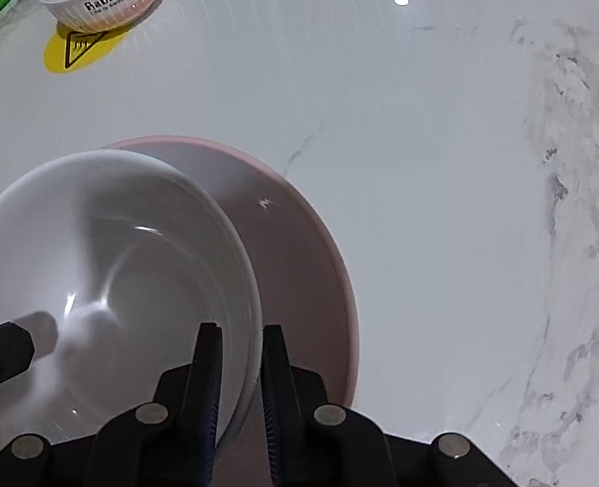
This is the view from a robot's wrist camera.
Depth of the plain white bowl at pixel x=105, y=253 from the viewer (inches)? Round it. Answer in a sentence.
The range from the camera to the plain white bowl at pixel x=105, y=253 is 6 in.

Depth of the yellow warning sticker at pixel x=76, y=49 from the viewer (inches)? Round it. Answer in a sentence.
The range from the camera to the yellow warning sticker at pixel x=76, y=49 is 11 in.

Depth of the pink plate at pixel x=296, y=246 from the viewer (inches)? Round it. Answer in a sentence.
The range from the camera to the pink plate at pixel x=296, y=246 is 5 in.

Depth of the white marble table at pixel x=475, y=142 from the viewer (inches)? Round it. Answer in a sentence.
The range from the camera to the white marble table at pixel x=475, y=142 is 9 in.

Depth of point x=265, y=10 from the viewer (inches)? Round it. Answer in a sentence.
The range from the camera to point x=265, y=10 is 11 in.

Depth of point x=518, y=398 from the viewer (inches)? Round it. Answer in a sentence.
The range from the camera to point x=518, y=398 is 7 in.

